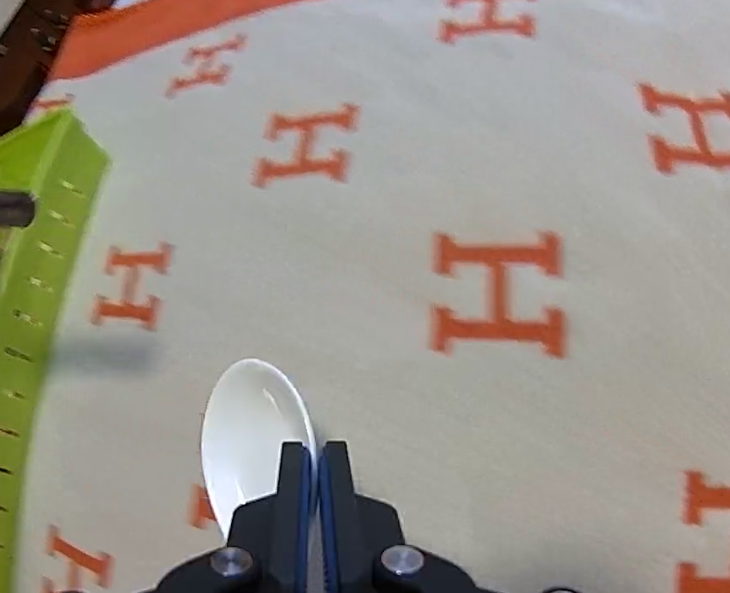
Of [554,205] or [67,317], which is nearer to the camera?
[554,205]

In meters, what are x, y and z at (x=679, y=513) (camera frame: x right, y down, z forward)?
(0.097, 0.063, 0.128)

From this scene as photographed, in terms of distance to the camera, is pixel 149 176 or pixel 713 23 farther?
pixel 149 176

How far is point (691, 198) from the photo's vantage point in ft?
0.533

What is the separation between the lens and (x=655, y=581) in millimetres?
122

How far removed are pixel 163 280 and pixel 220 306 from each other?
0.040 metres

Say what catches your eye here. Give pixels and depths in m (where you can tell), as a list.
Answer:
- white ceramic spoon [254, 441]
- orange-bordered cream cloth [566, 210]: 0.178 m

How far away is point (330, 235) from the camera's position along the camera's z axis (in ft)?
0.689

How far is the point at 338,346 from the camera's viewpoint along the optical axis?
0.189m

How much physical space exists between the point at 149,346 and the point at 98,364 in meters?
0.035

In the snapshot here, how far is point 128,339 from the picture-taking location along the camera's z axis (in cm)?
22.9

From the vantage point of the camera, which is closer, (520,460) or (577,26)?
(520,460)

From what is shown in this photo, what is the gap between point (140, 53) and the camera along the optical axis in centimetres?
33.9

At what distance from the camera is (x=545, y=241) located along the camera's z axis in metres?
0.177

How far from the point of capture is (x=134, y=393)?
0.705 feet

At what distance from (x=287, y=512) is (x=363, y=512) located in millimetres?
14

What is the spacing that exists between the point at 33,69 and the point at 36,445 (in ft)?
1.486

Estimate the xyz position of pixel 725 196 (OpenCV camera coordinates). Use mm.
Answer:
(134, -38, 158)
